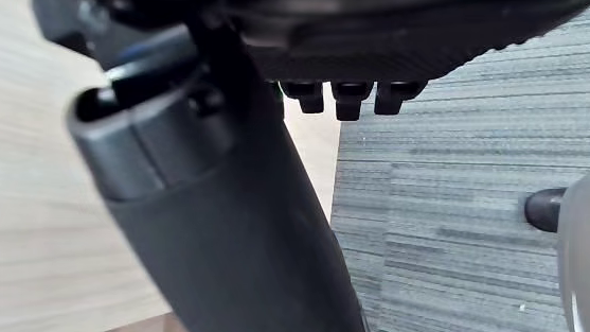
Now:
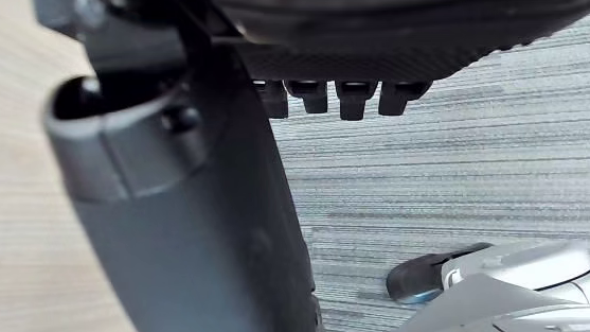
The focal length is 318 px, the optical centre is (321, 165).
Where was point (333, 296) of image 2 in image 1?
[410, 231]
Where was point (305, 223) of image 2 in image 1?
[384, 159]
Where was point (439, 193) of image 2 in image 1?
[542, 127]
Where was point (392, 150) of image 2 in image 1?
[487, 81]
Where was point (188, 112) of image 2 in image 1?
moved
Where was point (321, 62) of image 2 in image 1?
on the gripper
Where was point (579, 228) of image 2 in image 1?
out of view
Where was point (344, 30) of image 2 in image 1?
on the gripper
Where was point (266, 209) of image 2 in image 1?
on the gripper
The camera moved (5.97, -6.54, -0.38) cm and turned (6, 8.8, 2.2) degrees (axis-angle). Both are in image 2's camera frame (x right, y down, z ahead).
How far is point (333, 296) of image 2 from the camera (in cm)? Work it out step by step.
In image 1: (410, 231)
Lens distortion: small
Without the rotation = (410, 231) rotated by (-6, -8.8, -2.2) degrees = (364, 261)
Parallax in y = 261 - 296 = -35 px
Pixels from centre = 261 - 165 = 96 px
Depth = (focal length * move down - pixels from centre * move ahead) / parallax = (318 * (-6.54) - 96 * (-0.38)) / (-35) = (-2079.72 - (-36.48)) / (-35) = -2043.24 / (-35) = 58.4 cm
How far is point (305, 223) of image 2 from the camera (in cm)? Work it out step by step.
In image 1: (384, 159)
Lens distortion: small
Without the rotation = (384, 159) rotated by (-6, -8.8, -2.2) degrees = (335, 191)
Parallax in y = 191 - 223 = -32 px
Pixels from centre = 191 - 165 = 26 px
Depth = (focal length * move down - pixels from centre * move ahead) / parallax = (318 * (-6.54) - 26 * (-0.38)) / (-32) = (-2079.72 - (-9.88)) / (-32) = -2069.84 / (-32) = 64.7 cm
